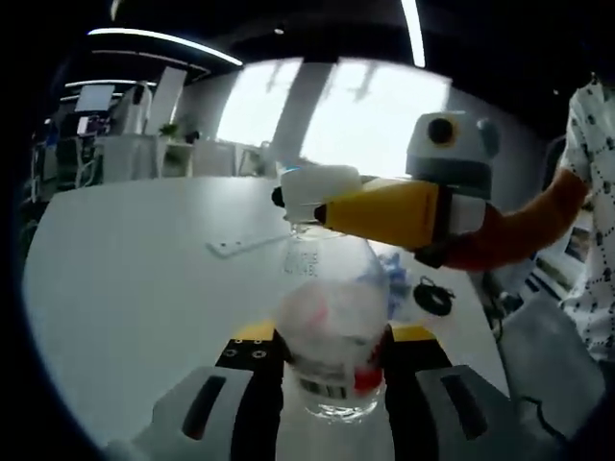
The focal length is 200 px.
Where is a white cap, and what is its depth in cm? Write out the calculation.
Pixel: (308, 186)
Edges: (282, 197), (360, 186)
Size in the image = √((360 − 282)² + (197 − 186)²) = 79 px
True size ≈ 3.2 cm
Distance from the camera = focal length × true size / size in the image = 200 × 3.2 / 79 = 8.1 cm
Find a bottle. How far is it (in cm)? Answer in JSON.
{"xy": [330, 317], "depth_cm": 8.0}
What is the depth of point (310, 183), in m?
0.078
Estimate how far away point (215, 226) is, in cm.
41.8
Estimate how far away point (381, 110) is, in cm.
225.5
